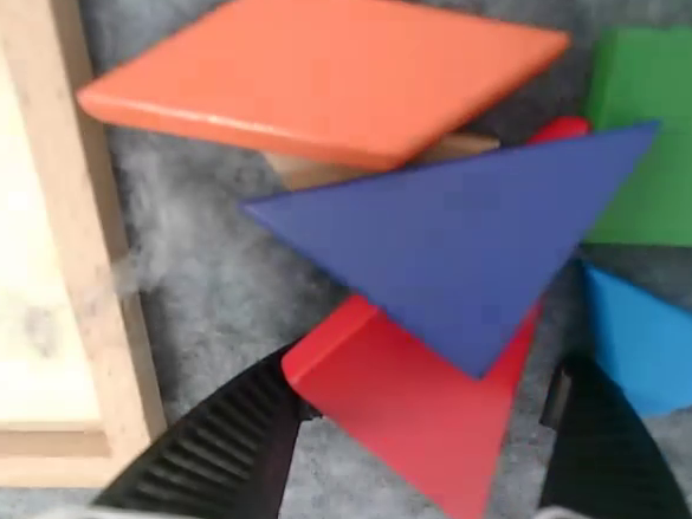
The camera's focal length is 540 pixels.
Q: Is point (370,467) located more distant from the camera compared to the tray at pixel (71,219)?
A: yes
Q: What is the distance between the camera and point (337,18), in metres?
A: 0.08 metres
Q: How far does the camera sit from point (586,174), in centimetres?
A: 8 centimetres
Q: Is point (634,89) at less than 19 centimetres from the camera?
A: yes
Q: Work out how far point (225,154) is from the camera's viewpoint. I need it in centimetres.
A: 10 centimetres
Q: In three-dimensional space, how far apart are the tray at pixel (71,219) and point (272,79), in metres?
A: 0.05 metres
